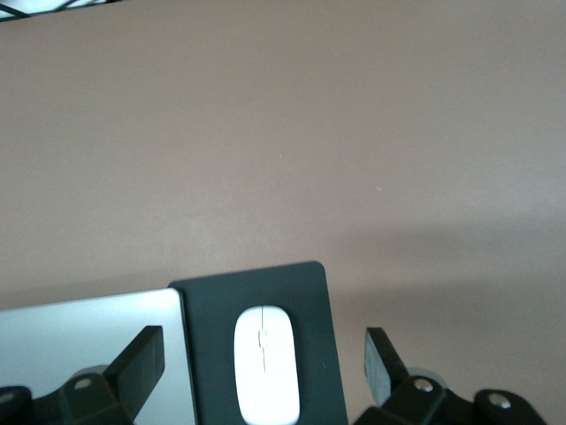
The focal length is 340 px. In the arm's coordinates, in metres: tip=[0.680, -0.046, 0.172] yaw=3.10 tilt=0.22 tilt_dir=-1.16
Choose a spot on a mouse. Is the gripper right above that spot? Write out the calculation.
Mouse: at (263, 343)
Where the gripper would land: (293, 298)
Error right in the image ≈ -0.028 m
Error up in the image ≈ -0.040 m
Image right, in the arm's axes = (cos(yaw), sin(yaw)) = (cos(3.10), sin(3.10)) = (-0.999, 0.042)
Image up, in the arm's axes = (-sin(yaw), cos(yaw)) = (-0.042, -0.999)
Move = error right × image right + error up × image up = -0.028 × (-0.999, 0.042) + (-0.040) × (-0.042, -0.999) = (0.030, 0.039) m
Goal = tip + move = (0.680, -0.046) + (0.030, 0.039) = (0.710, -0.007) m
Distance to move = √(0.030² + 0.039²) = 0.049 m
Lined up (within 0.02 m)? 0.049 ≥ 0.02, so no
